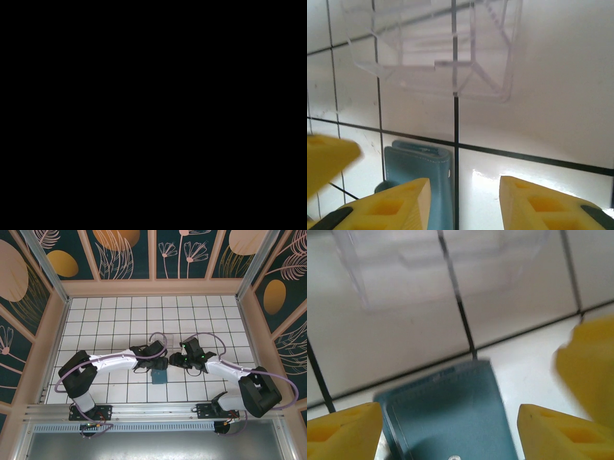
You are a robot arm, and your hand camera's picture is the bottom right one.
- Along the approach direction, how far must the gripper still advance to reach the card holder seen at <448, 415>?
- 0.9 inches
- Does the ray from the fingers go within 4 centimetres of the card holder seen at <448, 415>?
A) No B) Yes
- B)
